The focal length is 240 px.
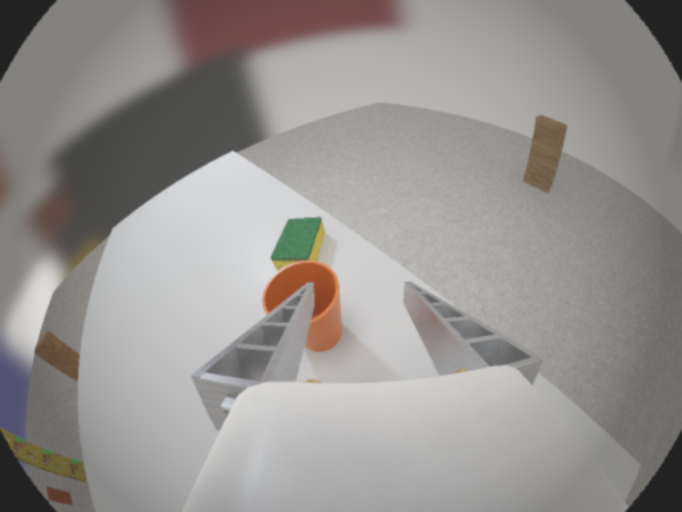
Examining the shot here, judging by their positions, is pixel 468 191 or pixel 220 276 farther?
pixel 468 191

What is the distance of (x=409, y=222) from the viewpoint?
67.16 inches

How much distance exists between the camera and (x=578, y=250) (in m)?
1.194

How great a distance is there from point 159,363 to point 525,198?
8.435ft

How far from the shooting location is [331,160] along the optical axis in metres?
2.731

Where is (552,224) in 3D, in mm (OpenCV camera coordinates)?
(1765, -262, 1424)

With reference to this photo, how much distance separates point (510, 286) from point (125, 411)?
1.676 m

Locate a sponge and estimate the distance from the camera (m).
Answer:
[299,242], 0.370 m

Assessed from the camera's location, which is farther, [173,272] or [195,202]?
[195,202]

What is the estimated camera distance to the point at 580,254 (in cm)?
116.7

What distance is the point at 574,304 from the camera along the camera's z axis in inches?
37.28

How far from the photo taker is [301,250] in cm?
35.6

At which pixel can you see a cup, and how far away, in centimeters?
(323, 298), 28.8 centimeters

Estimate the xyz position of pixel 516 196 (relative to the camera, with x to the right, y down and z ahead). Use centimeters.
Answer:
(161.8, -54.8, 173.6)

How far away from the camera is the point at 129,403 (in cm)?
22.9

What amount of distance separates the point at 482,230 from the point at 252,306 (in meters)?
1.686

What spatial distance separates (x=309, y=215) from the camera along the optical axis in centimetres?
48.2

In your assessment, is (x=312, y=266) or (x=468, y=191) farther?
(x=468, y=191)

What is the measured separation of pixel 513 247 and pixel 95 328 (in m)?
2.104
